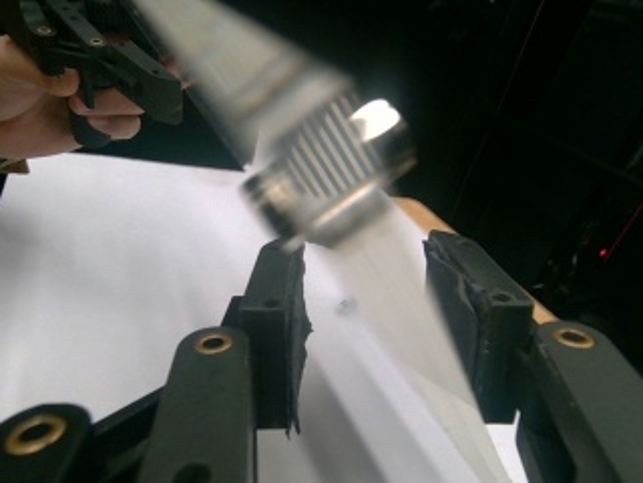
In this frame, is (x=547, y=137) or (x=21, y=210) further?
(x=547, y=137)

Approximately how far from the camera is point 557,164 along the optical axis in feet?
4.883

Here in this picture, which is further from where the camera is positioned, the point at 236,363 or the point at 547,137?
the point at 547,137

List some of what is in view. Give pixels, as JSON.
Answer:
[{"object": "metal standoff", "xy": [334, 186]}]

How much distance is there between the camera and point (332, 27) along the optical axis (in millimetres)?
1208

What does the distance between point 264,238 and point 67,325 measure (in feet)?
0.714

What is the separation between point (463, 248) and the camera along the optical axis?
0.093 metres

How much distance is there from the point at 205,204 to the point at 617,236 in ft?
6.250

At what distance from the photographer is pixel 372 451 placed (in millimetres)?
285

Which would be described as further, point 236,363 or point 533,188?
point 533,188

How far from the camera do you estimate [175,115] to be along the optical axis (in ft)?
0.681

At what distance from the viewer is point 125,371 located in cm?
28.5

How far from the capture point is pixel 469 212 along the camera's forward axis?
1648 mm

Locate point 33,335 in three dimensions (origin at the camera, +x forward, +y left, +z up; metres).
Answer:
(0.288, 0.190, -0.062)

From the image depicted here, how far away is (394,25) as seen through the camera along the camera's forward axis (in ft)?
4.186

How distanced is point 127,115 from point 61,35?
84 millimetres

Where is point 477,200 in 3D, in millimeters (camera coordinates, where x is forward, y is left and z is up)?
(1626, -583, 154)

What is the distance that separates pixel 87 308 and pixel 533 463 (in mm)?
326
